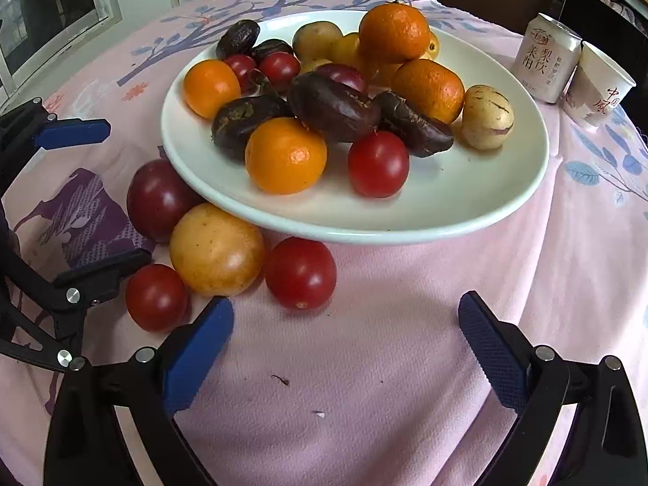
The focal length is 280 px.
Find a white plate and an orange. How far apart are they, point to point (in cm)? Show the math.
White plate: at (460, 190), depth ≈ 14.1 cm
Orange: at (286, 157), depth ≈ 11.2 cm
Difference across the image ≈ 8.6 cm
Depth difference = 14.1 − 11.2 = 2.9 cm
Distance = √(difference across the image² + depth difference²) = √(8.6² + 2.9²) = 9.1 cm
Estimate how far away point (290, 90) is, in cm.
10.8
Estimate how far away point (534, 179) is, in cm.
11.5
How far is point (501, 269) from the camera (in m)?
0.127
